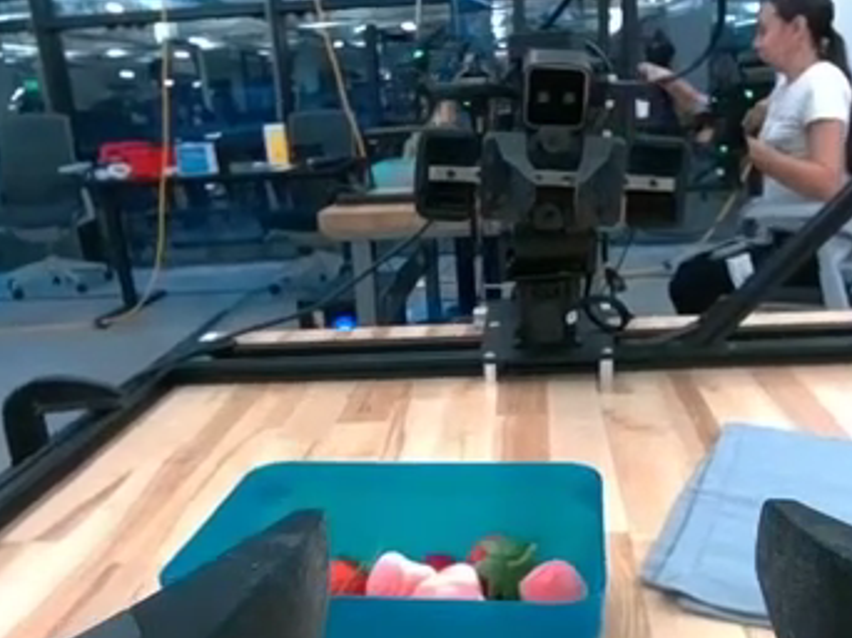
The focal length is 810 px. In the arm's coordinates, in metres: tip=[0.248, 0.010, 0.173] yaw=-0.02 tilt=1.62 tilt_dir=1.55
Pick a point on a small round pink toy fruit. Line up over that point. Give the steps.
Small round pink toy fruit: at (559, 579)
Spot straight below the gripper: below the image
Offset right in the image: about 0.026 m
Offset up in the image: about 0.241 m
Image right, in the arm's axes = (cos(yaw), sin(yaw)) = (cos(-0.02), sin(-0.02)) = (1.000, -0.020)
Image up, in the arm's axes = (-sin(yaw), cos(yaw)) = (0.020, 1.000)
Move = offset right * image right + offset up * image up = 0.026 * (1.000, -0.020) + 0.241 * (0.020, 1.000) = (0.031, 0.240) m
New position = tip + move = (0.248, 0.010) + (0.031, 0.240) = (0.279, 0.250) m
Distance to move = sqrt(0.031^2 + 0.240^2) = 0.242 m
Lined up before the move (within 0.02 m)? 0.242 >= 0.02, so no
